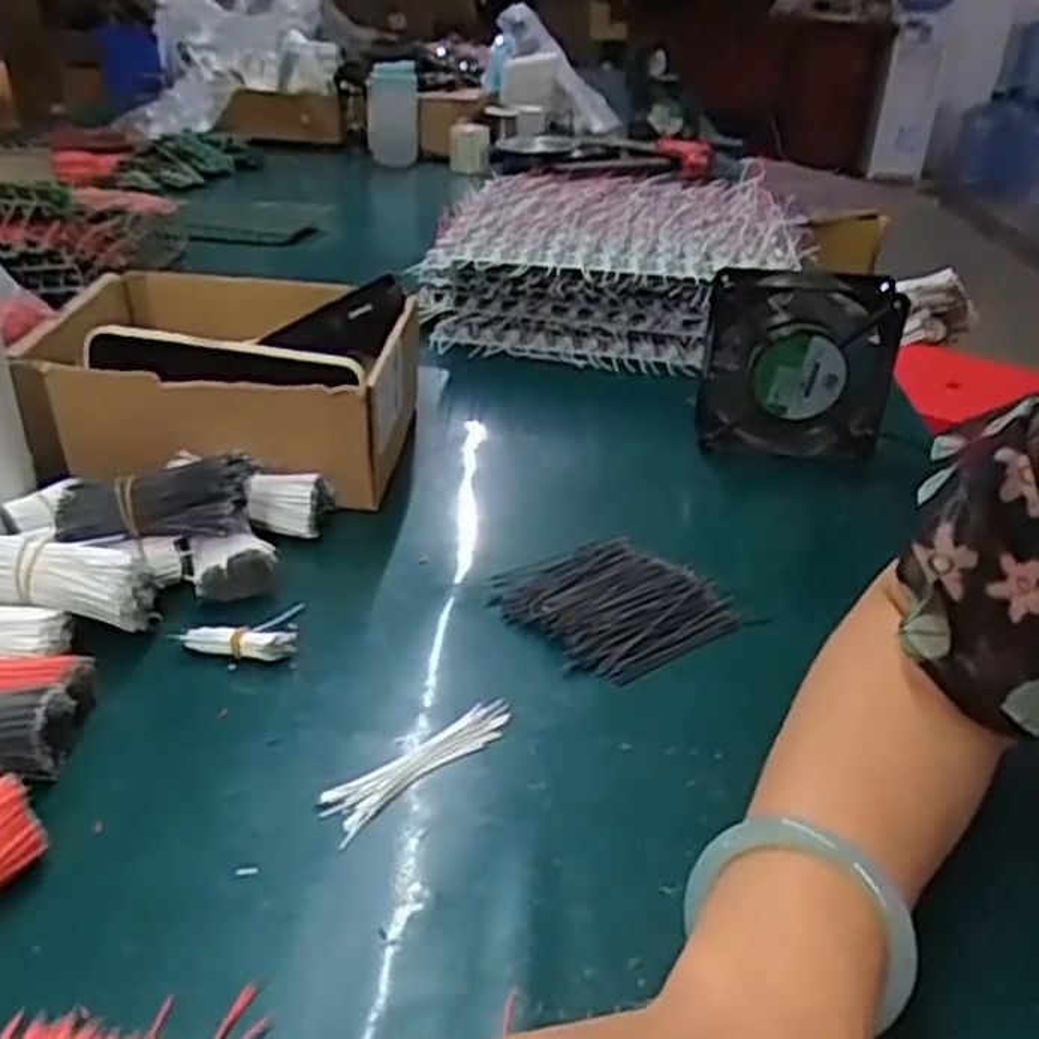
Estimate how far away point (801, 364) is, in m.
0.652
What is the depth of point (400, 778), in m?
0.422
